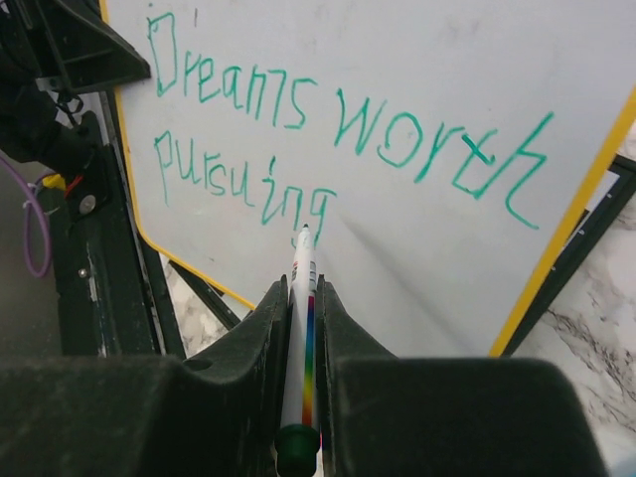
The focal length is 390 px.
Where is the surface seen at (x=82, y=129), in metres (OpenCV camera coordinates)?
(-0.367, -0.172, 0.596)

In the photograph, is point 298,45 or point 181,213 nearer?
point 298,45

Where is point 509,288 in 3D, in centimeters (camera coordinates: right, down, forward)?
(10.2, 2.6, 20.9)

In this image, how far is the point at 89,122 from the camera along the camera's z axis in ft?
1.994

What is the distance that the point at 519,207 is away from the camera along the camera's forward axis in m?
0.190

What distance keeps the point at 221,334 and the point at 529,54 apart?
0.346 metres

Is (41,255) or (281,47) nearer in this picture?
(281,47)

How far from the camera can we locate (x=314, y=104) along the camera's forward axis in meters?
0.230

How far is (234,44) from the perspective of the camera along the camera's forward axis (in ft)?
0.800

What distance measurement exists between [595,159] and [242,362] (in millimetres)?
172

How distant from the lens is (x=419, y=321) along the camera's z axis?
0.818 ft

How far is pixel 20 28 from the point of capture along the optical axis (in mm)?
301

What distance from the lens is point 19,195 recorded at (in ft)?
2.010

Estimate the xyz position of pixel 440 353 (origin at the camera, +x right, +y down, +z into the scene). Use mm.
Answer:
(77, 73, 251)

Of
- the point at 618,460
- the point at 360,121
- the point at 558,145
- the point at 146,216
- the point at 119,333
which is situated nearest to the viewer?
the point at 558,145

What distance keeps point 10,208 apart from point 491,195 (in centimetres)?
71.2

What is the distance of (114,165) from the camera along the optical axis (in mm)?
559

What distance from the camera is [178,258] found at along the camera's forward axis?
383 millimetres

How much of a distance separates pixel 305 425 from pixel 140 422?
6.1 centimetres

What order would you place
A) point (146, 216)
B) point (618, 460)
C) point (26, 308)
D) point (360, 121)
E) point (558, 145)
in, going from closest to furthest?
point (558, 145) → point (360, 121) → point (618, 460) → point (146, 216) → point (26, 308)

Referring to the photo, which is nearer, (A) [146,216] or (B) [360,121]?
(B) [360,121]

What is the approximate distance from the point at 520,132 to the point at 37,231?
2.098ft

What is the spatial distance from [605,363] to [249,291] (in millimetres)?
276
